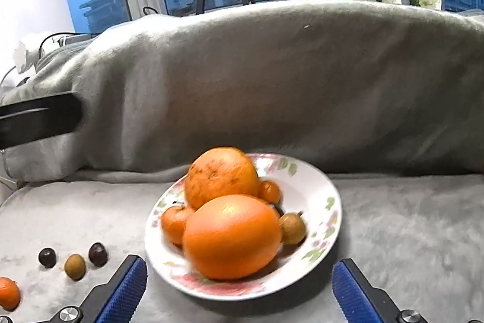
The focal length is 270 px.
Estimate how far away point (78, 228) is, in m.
0.301
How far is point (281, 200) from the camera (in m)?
0.268
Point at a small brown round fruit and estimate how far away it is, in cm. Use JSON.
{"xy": [294, 230], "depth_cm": 21.2}
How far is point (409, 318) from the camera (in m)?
0.065
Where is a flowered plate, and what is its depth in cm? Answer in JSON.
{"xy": [308, 191], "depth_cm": 25.4}
